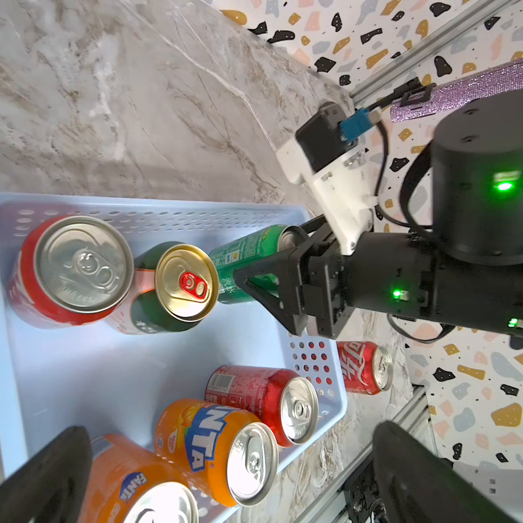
> What direction, left or right, puts the gripper in line with the red can located at (272, 393)?
right
> Determine how far the end effector tips are from the orange can located at (216, 442).
14.3 cm
> The gold-topped can located at (173, 295) — depth?
20.5 cm
> Is the bright green can located at (231, 256) less than 40 cm from where the fingers end? Write 1 for yes and 0 for no.
1
> What's the forward offset of the red can located at (272, 393) from the fingertips along the tool axis?
12.6 cm
> Is the gold-topped can located at (173, 295) leftward or rightward of the gripper?
left
